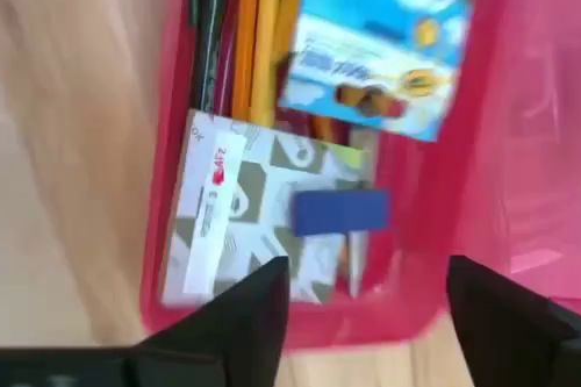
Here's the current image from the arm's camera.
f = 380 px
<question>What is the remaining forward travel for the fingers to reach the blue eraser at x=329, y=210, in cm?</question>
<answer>Approximately 5.2 cm.</answer>
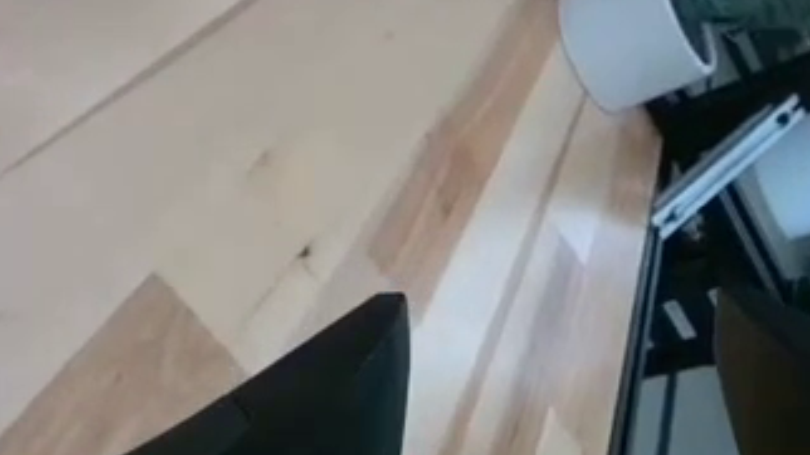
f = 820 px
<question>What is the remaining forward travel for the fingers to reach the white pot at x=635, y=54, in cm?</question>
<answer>Approximately 43.4 cm.</answer>
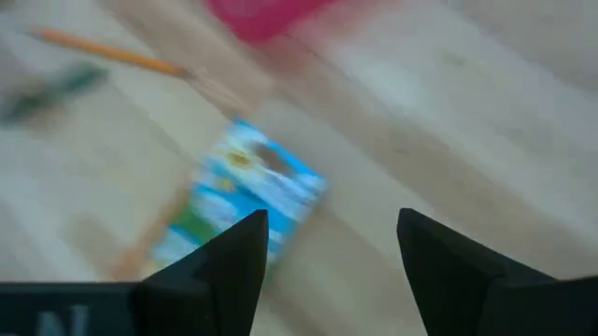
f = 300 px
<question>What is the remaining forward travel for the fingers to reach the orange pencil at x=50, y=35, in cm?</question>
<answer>Approximately 27.3 cm.</answer>
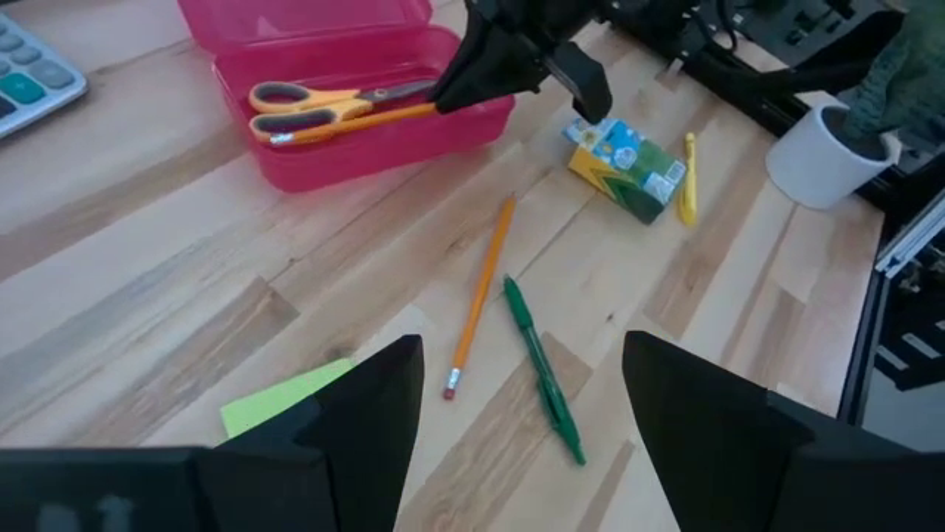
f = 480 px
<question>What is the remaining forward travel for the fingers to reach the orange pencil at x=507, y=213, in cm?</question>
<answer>Approximately 30.6 cm.</answer>
